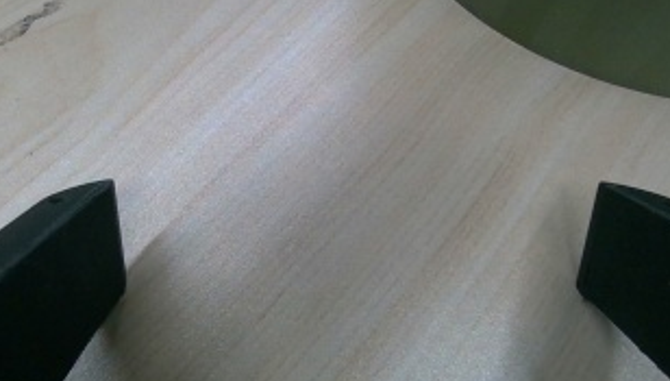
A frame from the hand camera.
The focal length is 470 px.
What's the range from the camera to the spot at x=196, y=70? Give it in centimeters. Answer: approx. 11.7cm
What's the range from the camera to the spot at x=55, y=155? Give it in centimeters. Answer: approx. 10.6cm
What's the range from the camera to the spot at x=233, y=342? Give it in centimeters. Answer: approx. 9.2cm
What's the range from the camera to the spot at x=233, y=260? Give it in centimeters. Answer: approx. 9.9cm
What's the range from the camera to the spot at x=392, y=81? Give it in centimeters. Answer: approx. 11.8cm
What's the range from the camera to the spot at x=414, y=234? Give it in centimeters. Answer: approx. 10.3cm
